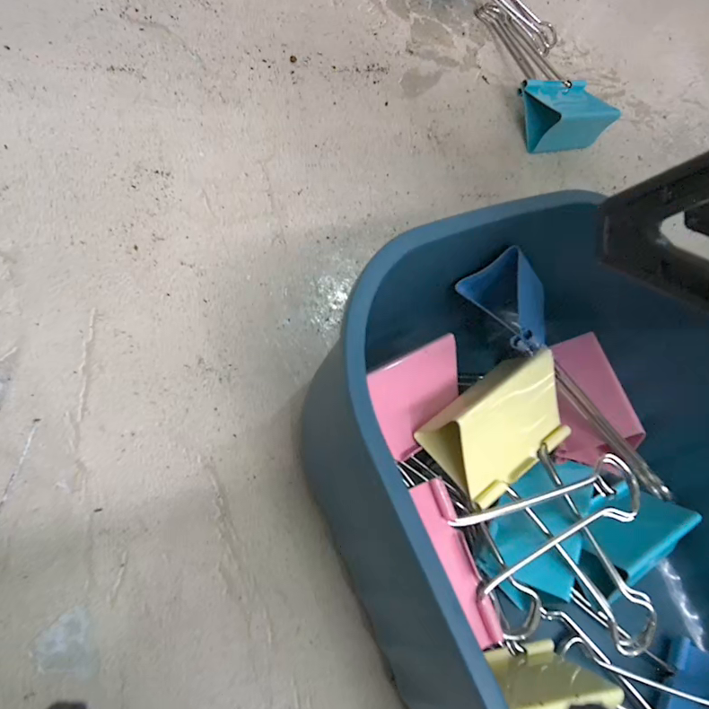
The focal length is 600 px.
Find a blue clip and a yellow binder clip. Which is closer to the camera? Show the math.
Blue clip: at (567, 117), depth ~ 30.4 cm
Yellow binder clip: at (483, 438), depth ~ 20.2 cm
Comparison: 20.2 < 30.4
Closer to the camera: yellow binder clip
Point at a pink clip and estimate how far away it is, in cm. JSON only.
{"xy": [579, 355], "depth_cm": 23.9}
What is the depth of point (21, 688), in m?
0.152
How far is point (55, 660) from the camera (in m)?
0.156
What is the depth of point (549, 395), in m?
0.220
